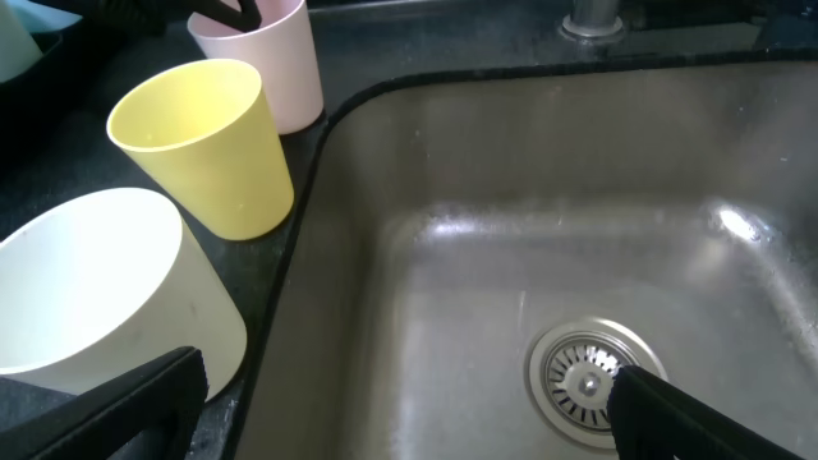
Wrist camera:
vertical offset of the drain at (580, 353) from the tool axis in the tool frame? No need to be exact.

Down: 8 inches

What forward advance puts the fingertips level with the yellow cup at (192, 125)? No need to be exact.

7 inches

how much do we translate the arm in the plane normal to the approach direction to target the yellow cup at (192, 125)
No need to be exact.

Left: 5 inches and up: 1 inch

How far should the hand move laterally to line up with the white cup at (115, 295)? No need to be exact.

Left: 4 inches

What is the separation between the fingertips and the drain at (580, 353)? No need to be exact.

13 inches

